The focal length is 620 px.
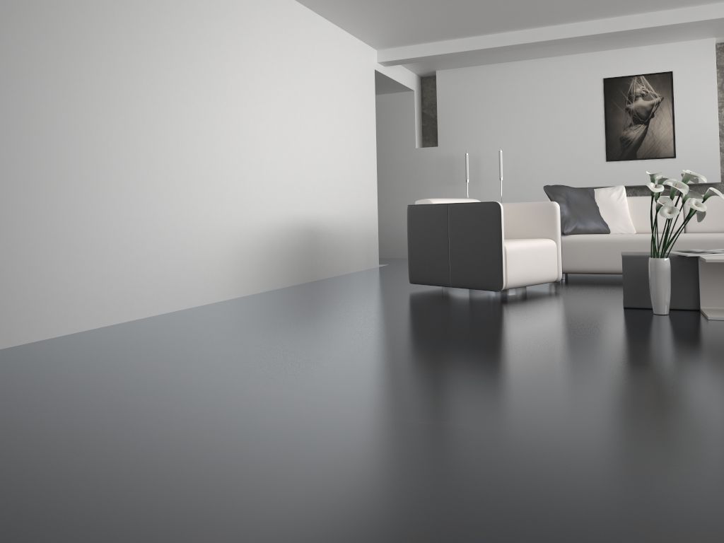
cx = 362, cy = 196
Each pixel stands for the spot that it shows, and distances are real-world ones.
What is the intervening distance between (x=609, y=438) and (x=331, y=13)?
16.4ft

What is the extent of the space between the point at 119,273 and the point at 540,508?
2.91m

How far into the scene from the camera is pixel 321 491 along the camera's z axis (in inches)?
51.5

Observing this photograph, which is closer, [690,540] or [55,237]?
[690,540]

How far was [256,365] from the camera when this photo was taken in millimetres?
2440

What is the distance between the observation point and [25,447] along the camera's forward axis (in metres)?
1.61

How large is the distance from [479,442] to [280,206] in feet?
12.3

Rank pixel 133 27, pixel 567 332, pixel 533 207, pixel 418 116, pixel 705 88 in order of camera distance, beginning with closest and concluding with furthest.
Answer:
1. pixel 567 332
2. pixel 133 27
3. pixel 533 207
4. pixel 705 88
5. pixel 418 116

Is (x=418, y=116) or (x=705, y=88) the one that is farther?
(x=418, y=116)

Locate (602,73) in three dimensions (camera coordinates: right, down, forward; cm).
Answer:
(289, -148, 747)

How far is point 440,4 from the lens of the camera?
570 cm

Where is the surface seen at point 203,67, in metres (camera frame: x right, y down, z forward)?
(-1.09, -0.89, 4.29)

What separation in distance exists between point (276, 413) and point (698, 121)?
6.77 m

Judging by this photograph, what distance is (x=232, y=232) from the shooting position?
4.54 metres

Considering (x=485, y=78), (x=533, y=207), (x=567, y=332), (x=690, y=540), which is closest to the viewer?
(x=690, y=540)

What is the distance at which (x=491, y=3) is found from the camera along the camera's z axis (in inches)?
224

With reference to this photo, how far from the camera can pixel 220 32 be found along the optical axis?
14.7ft

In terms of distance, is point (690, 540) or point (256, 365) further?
point (256, 365)

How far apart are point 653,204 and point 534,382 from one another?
405 cm

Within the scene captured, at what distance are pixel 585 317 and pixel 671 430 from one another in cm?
180

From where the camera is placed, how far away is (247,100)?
4779 mm

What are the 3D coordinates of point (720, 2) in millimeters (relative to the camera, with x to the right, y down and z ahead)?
(3341, -1813, 5808)

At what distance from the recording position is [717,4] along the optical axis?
5.83m
